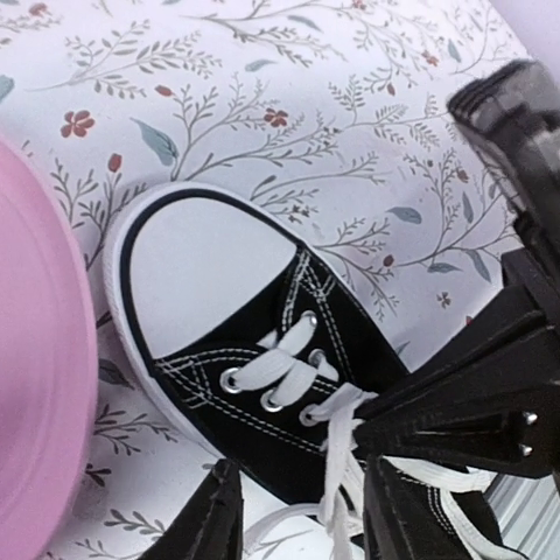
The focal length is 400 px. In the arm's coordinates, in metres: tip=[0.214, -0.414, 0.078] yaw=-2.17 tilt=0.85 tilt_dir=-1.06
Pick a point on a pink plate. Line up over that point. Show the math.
Pink plate: pixel (14, 331)
Spot straight below the gripper: (251, 453)
Offset right in the picture ≈ -0.090 m
Offset up in the picture ≈ 0.038 m
Picture right, in the arm's axes = (cos(yaw), sin(yaw)) = (cos(-2.17), sin(-2.17)) = (-0.564, -0.826)
Picture up, in the arm's axes = (-sin(yaw), cos(yaw)) = (0.826, -0.564)
Move = offset right · picture right + offset up · picture up = -0.090 · (-0.564, -0.826) + 0.038 · (0.826, -0.564) = (0.082, 0.053) m
Goal = tip + move = (0.214, -0.414) + (0.082, 0.053) = (0.296, -0.361) m
Length of the move = √(0.082² + 0.053²) = 0.098 m
Lined up already (within 0.02 m)? 0.098 ≥ 0.02, so no
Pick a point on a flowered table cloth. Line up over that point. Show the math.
Flowered table cloth: pixel (301, 105)
Spot straight below the gripper: (251, 453)
Offset right in the picture ≈ 0.033 m
Offset up in the picture ≈ 0.177 m
Picture right, in the arm's axes = (cos(yaw), sin(yaw)) = (cos(-2.17), sin(-2.17)) = (-0.564, -0.826)
Picture up, in the arm's axes = (-sin(yaw), cos(yaw)) = (0.826, -0.564)
Move = offset right · picture right + offset up · picture up = 0.033 · (-0.564, -0.826) + 0.177 · (0.826, -0.564) = (0.128, -0.127) m
Goal = tip + move = (0.214, -0.414) + (0.128, -0.127) = (0.342, -0.541) m
Length of the move = √(0.128² + (-0.127)²) = 0.180 m
Lined up already (within 0.02 m)? 0.180 ≥ 0.02, so no
